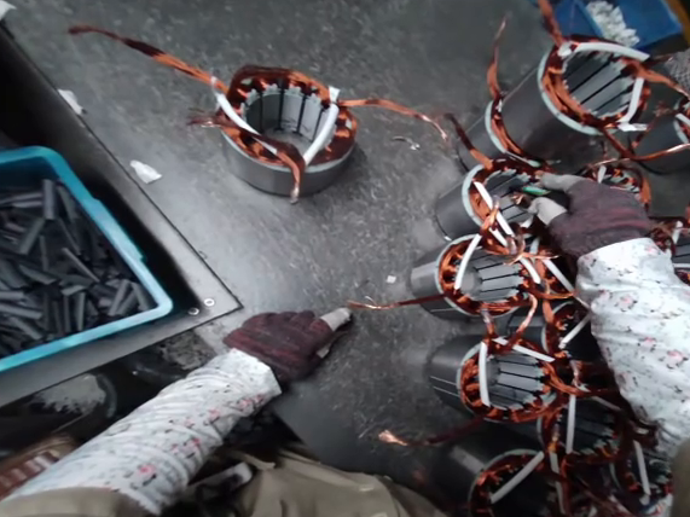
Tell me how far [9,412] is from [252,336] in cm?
93.3

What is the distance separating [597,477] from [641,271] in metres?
0.34

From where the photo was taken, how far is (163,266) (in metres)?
0.43

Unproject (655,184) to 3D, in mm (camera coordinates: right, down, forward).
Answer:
(562, -179, 650)

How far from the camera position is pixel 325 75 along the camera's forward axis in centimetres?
53.5

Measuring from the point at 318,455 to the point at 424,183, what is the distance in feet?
1.57

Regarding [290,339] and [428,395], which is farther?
[428,395]

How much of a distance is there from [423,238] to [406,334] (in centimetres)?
17.0

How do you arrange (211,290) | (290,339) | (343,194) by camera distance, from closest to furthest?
1. (290,339)
2. (211,290)
3. (343,194)

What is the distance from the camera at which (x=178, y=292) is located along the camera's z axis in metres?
0.42

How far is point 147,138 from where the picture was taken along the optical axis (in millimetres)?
467

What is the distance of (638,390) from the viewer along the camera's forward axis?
26.9 centimetres

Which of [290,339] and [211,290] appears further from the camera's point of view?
[211,290]

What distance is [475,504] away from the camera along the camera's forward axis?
0.34 meters

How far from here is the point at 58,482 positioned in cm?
21.9

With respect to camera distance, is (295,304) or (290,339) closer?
(290,339)

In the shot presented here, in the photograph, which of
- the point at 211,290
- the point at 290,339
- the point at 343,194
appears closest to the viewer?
the point at 290,339

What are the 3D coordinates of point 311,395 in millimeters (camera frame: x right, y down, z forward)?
(-40, 214, 427)

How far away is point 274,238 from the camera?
18.49 inches

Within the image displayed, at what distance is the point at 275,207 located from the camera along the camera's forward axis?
1.563ft

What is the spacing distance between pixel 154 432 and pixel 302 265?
264 millimetres

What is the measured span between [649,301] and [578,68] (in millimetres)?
335

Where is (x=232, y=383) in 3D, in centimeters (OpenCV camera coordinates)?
(-10.4, 15.6, 35.1)
